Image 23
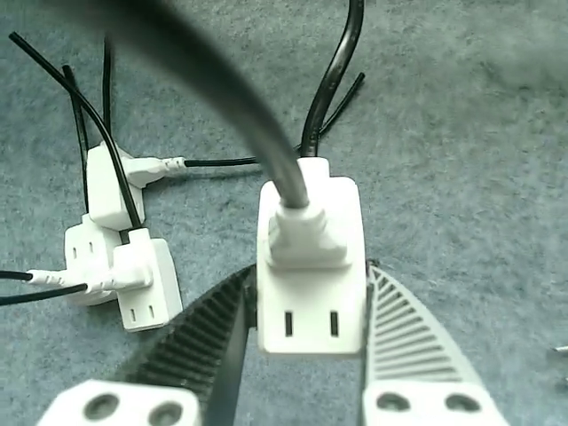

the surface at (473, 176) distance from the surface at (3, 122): 336 mm
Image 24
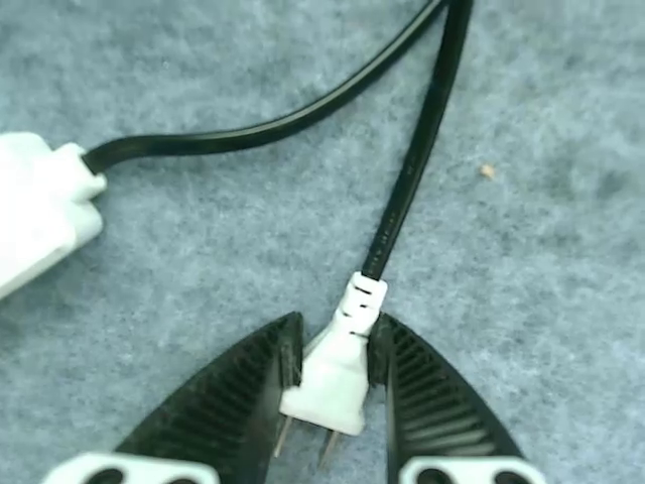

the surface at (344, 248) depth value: 112 mm
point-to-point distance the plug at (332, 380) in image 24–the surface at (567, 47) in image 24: 94 mm
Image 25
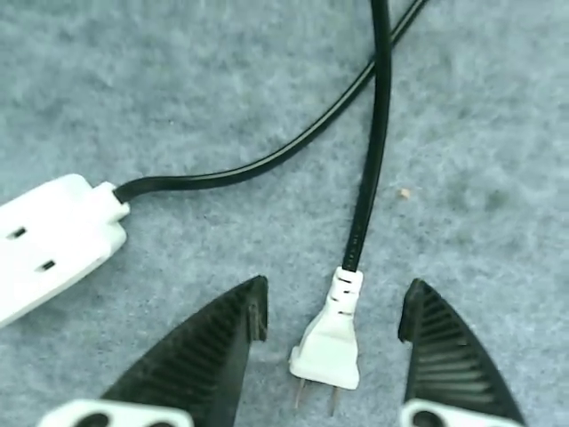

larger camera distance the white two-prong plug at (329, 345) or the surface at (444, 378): the white two-prong plug at (329, 345)
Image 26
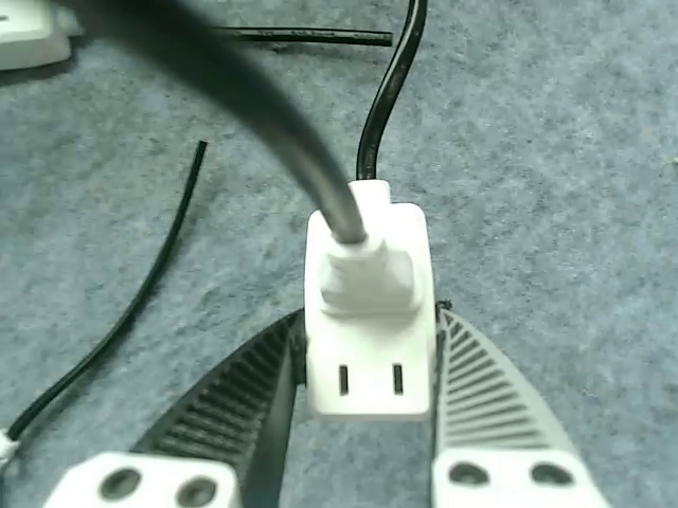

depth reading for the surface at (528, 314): 178 mm
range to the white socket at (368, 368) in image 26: 106 mm
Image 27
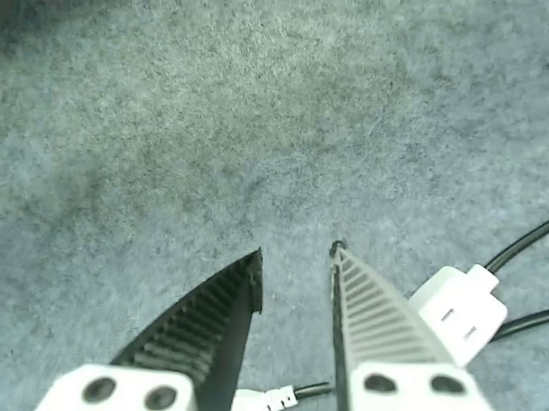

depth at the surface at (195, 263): 190 mm
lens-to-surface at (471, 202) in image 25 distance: 130 mm
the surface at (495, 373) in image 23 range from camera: 185 mm
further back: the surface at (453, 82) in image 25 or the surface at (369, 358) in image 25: the surface at (369, 358) in image 25
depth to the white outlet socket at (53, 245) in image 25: 115 mm
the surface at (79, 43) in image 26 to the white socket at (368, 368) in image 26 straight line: 189 mm
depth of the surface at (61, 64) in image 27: 186 mm
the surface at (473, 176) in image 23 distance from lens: 205 mm
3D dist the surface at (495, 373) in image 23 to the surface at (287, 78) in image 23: 194 mm
